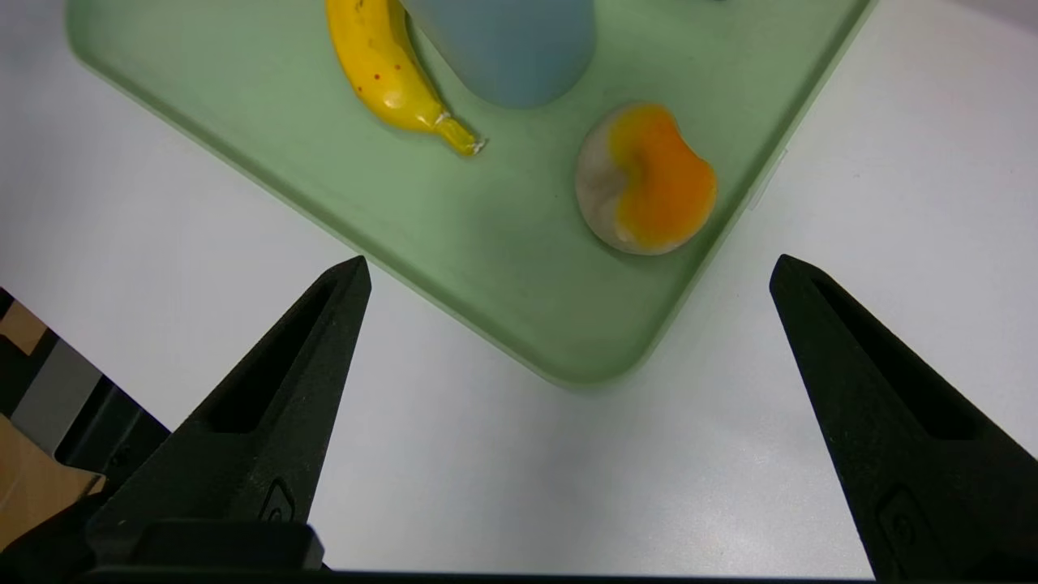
Q: If you walked around to the far side and faced the camera, would the banana at pixel <387, 78> be on your right or left relative to the round pale fruit at pixel <646, 183>?
(A) left
(B) right
A: B
Q: If you cropped rows off the top of the photo one at a time, which of the banana at pixel <387, 78> or the round pale fruit at pixel <646, 183> would disappear first?
(A) the round pale fruit
(B) the banana
A: B
Q: If the banana at pixel <387, 78> and the round pale fruit at pixel <646, 183> traded places in a tray, with the banana at pixel <387, 78> moving to where the round pale fruit at pixel <646, 183> is, which way in the image would the banana at pixel <387, 78> move, right or left?
(A) right
(B) left
A: A
